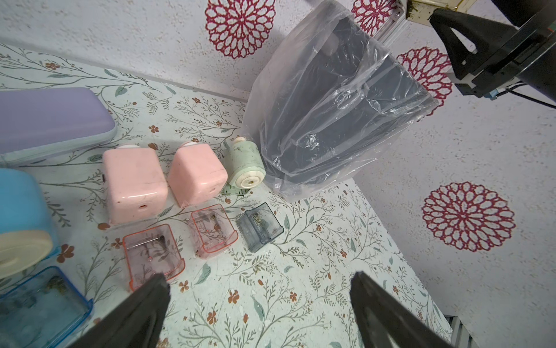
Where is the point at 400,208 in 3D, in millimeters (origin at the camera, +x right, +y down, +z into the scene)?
(443, 110, 631)

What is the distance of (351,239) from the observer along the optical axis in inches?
18.20

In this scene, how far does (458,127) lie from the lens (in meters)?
0.52

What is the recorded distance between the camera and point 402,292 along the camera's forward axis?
17.84 inches

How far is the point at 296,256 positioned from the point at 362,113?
0.25 m

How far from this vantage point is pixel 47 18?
31.8cm

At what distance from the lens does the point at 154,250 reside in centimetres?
24.1

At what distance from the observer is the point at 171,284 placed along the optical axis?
9.15 inches

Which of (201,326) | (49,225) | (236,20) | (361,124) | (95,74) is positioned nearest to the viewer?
(49,225)

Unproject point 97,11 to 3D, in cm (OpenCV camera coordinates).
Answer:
(-29.0, -26.1, 33.6)

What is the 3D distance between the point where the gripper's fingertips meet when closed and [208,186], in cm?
17.5

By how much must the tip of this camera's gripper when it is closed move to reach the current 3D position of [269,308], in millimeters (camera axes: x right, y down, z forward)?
(6, 131, 181)

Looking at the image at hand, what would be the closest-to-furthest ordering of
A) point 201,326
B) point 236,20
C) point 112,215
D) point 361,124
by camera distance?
point 112,215, point 201,326, point 361,124, point 236,20

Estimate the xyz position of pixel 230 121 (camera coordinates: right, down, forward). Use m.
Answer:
(-0.082, -0.116, 0.471)

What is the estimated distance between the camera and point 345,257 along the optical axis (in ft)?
1.36

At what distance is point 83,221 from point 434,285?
827 mm

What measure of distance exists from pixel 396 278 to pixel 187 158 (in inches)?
21.21

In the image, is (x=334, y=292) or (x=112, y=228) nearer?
(x=112, y=228)

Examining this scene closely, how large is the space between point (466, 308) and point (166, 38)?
3.170 feet

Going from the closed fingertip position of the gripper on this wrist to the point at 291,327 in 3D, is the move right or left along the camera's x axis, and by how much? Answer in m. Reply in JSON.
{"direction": "right", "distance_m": 0.039}

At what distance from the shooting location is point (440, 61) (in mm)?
540

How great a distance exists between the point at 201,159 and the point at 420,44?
712 millimetres

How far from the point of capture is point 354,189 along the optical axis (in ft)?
1.98

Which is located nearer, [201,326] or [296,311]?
[201,326]

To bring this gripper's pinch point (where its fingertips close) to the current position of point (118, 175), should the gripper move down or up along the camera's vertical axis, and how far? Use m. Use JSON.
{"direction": "up", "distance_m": 0.048}

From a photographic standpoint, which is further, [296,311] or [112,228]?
[296,311]

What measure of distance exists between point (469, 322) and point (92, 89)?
0.99 m
